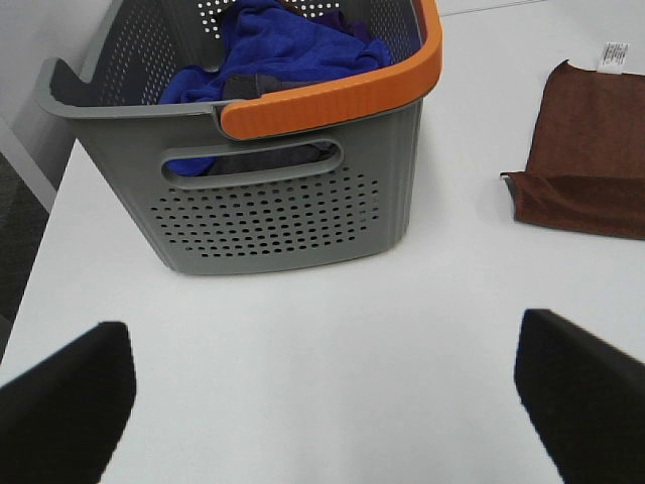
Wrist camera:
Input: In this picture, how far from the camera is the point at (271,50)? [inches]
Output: 23.0
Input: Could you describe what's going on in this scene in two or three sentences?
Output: A grey plastic basket with holes in its side and an orange handle sits on a white surface, holding blue and dark fabric. To the right, a brown cloth with a white tag lies on the surface with part of it folded over. Two dark gripper fingers reach in from the lower corners of the view.
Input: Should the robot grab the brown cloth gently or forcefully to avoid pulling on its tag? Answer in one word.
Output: Gently
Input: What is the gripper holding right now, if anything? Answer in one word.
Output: Nothing
